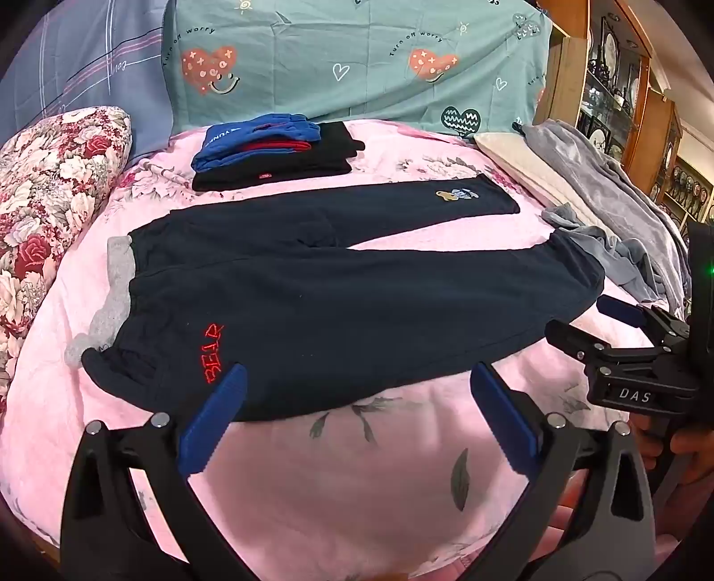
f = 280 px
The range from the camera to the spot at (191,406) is seventy-two millimetres.
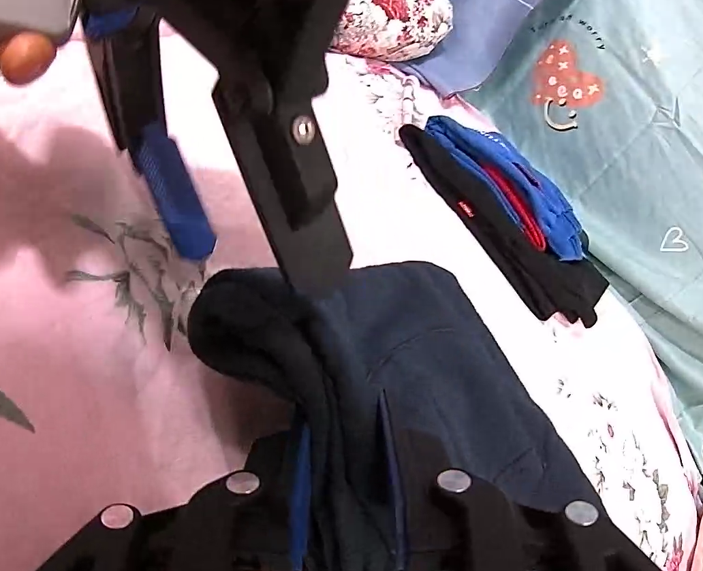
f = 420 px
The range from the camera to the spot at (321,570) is one hundred eight millimetres.
